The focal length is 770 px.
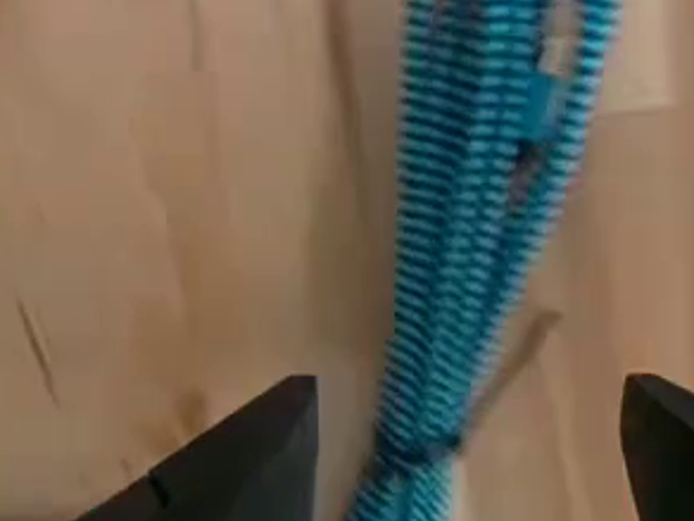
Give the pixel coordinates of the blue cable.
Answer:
[464,250]

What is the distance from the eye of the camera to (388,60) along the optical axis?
128mm

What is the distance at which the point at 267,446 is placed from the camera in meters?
0.08

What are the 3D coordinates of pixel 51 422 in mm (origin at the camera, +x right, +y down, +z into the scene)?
(-52, 29, 141)

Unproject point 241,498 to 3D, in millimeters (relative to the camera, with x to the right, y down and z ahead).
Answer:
(-10, 22, 72)

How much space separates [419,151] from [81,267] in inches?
2.40

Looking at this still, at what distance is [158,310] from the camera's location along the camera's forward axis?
0.14 m

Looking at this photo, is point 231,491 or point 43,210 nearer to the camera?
point 231,491

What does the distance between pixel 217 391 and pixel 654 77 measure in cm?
9.4

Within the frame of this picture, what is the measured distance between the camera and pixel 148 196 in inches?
5.25

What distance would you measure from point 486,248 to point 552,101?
26 mm

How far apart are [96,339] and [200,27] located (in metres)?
0.06

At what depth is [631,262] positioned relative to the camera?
13.3 cm

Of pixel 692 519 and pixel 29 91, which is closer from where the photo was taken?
pixel 692 519

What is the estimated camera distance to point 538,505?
5.60 inches

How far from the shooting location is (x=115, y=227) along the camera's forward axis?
134mm

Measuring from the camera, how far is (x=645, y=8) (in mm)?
125
